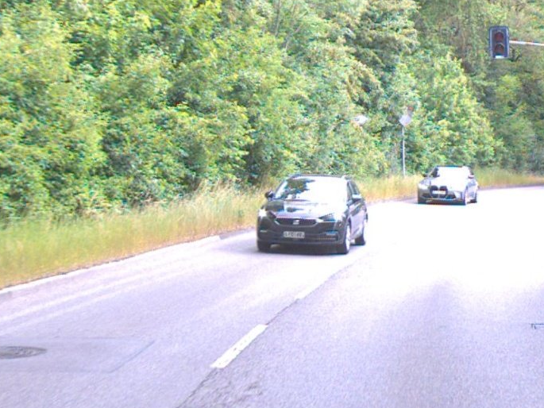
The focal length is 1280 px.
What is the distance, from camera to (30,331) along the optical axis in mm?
12812

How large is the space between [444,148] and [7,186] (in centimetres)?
4514

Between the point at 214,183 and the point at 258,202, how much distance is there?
136cm

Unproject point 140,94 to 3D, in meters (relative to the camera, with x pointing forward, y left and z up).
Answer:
(24.40, 2.45, 1.96)

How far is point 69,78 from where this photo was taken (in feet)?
68.7

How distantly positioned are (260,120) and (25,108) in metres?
13.8

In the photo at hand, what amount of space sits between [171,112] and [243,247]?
12.1ft

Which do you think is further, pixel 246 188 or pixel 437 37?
pixel 437 37

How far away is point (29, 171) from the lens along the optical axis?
63.8ft

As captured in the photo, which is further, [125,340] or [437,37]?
[437,37]

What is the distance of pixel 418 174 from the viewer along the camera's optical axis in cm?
5913

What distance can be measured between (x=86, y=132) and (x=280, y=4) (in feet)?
77.9

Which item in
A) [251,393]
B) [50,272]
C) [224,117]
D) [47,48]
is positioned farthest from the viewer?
[224,117]

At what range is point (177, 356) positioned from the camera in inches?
438

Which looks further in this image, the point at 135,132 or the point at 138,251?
the point at 135,132

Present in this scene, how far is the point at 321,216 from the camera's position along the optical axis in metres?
24.8

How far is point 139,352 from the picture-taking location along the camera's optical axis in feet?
36.9

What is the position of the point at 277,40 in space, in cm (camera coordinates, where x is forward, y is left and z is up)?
(4306, -20, 524)

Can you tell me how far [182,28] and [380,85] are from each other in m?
27.3

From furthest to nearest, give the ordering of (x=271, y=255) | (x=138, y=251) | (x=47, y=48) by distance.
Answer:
(x=271, y=255)
(x=138, y=251)
(x=47, y=48)

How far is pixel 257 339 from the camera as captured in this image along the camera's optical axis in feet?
40.3

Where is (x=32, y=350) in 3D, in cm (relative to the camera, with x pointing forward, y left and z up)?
(1165, 212, -124)

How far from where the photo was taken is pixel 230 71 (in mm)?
33495
